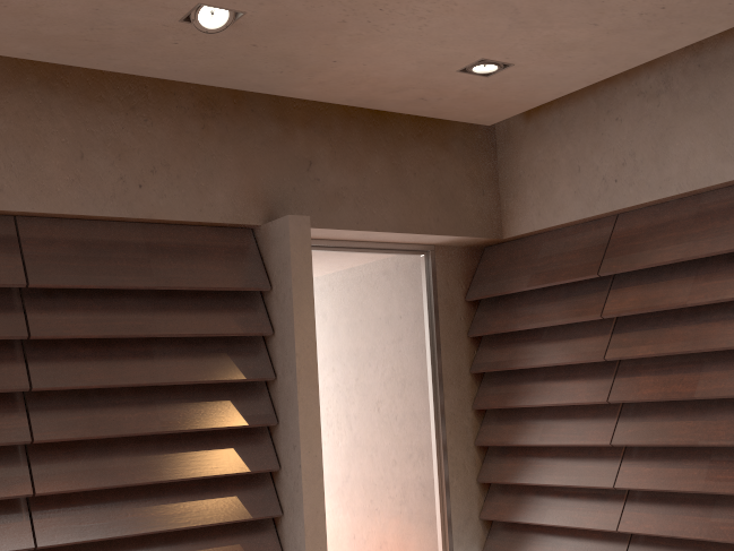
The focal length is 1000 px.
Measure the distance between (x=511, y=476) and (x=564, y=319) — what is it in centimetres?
88

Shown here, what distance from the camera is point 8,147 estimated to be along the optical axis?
153 inches

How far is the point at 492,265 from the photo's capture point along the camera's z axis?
5.21 meters

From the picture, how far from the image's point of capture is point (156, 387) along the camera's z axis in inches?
161

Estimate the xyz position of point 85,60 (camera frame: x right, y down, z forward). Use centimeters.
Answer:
(-101, -77, 375)

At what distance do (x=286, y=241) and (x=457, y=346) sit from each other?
1.37 meters

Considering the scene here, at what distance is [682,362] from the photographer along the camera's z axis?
411 cm

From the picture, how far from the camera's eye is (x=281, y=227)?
4247 millimetres

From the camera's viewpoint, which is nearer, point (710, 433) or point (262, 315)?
point (710, 433)

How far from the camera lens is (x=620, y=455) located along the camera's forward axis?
14.4ft

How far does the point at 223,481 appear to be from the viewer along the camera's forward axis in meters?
4.15

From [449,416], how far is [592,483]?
3.02ft

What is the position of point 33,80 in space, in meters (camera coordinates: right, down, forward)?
(-1.26, -0.74, 3.98)

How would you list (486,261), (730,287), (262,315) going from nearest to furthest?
(730,287), (262,315), (486,261)

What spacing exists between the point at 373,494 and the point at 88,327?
168cm

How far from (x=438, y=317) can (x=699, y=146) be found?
5.44 ft

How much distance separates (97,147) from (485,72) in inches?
61.5

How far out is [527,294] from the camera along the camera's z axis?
4974 mm

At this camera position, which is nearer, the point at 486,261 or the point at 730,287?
the point at 730,287

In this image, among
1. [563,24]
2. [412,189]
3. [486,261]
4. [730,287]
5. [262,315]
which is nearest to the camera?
[563,24]

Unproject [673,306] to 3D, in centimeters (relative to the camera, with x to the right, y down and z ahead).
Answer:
(126, 12, 406)

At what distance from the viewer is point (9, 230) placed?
3.90 metres

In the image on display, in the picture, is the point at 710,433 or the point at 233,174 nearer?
the point at 710,433
